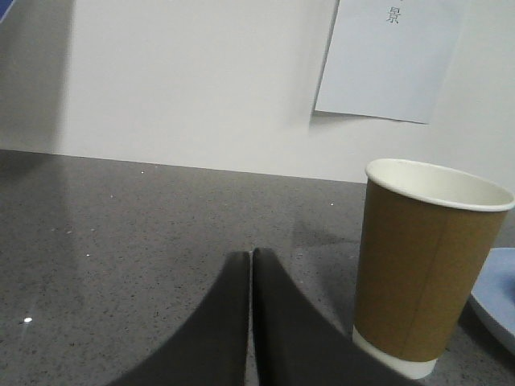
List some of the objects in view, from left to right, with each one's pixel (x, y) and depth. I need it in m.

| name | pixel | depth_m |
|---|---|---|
| white paper sheet | [386, 59] | 0.620 |
| brown paper cup | [429, 231] | 0.227 |
| light blue plate | [492, 298] | 0.352 |

